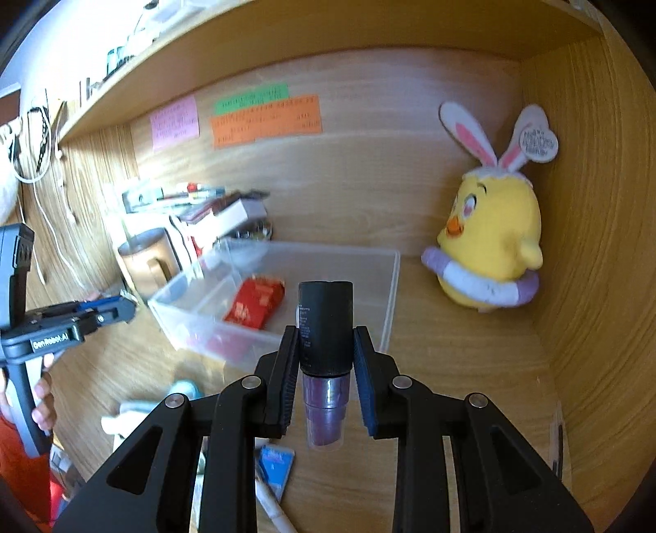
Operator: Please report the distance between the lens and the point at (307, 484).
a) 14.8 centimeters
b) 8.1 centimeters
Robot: a
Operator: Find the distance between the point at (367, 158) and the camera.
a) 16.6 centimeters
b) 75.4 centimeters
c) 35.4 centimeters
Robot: c
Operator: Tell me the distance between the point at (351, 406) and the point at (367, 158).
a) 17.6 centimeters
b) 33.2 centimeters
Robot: b
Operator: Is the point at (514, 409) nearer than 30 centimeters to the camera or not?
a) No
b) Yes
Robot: b
